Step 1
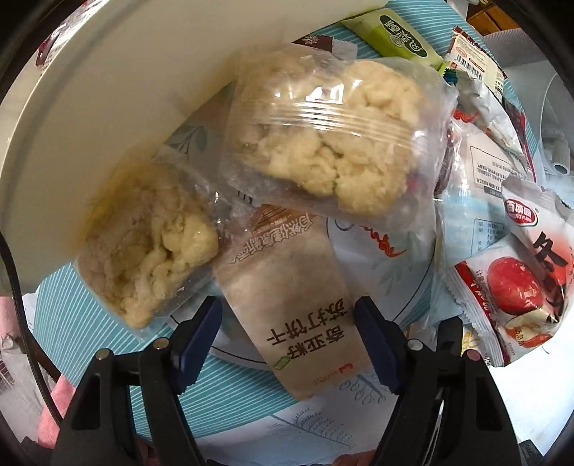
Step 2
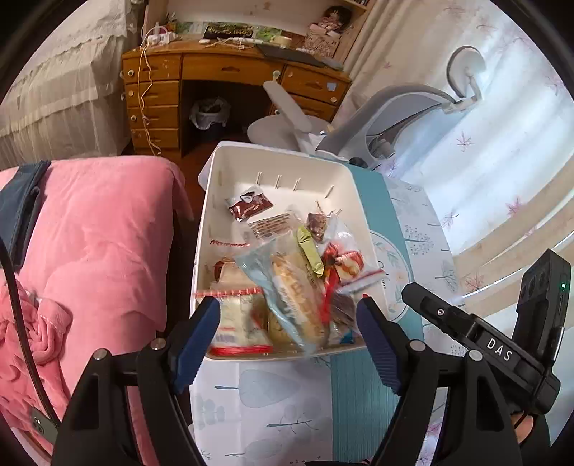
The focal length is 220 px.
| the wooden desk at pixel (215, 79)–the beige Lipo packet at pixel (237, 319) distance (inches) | 42.8 |
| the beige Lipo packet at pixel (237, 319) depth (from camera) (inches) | 8.6 |
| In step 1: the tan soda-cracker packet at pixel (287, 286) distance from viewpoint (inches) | 3.5 |
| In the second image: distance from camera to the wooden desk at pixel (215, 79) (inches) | 31.8 |
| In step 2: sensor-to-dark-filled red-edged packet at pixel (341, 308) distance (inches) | 11.1 |
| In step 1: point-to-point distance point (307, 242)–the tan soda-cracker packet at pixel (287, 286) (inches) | 0.8 |
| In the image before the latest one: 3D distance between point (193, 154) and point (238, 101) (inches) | 1.1 |
